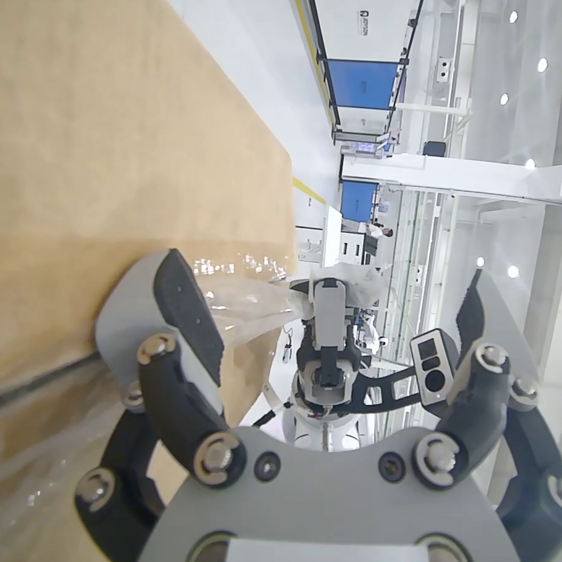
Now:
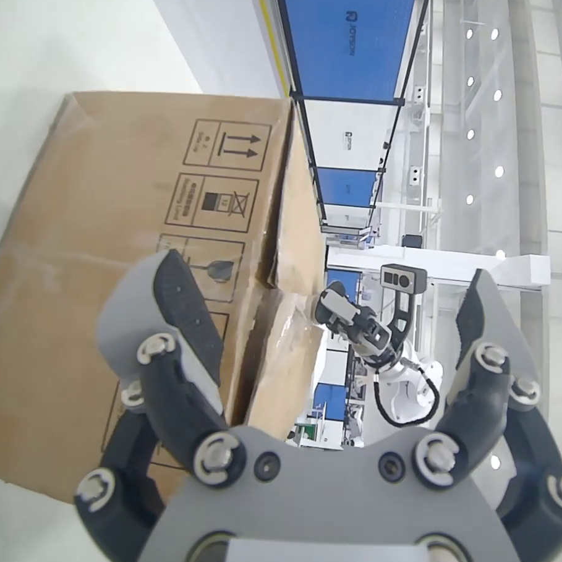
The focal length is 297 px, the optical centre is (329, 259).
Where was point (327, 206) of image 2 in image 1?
[341, 108]
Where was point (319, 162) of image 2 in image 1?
[330, 53]
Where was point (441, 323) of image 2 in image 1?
[458, 236]
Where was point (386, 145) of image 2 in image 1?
[411, 23]
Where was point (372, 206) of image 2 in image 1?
[392, 107]
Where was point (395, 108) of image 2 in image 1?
out of view
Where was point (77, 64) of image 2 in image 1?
out of view
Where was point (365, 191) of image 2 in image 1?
[383, 89]
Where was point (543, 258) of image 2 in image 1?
out of view
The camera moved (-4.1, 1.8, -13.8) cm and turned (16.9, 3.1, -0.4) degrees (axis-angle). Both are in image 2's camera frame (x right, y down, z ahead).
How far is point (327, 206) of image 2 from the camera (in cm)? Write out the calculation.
In image 1: (341, 108)
Lens distortion: small
Corrected for the turn = (341, 108) rotated by (-16.9, -3.1, 0.4) degrees = (325, 206)
Disparity in x = 325 − 327 = -2 px, too small to triangulate
Estimated depth ≈ 506.3 cm
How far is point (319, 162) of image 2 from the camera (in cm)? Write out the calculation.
In image 1: (330, 53)
Lens distortion: small
Corrected for the turn = (330, 53) rotated by (-16.9, -3.1, 0.4) degrees = (316, 163)
Disparity in x = 316 − 319 = -3 px, too small to triangulate
Estimated depth ≈ 398.6 cm
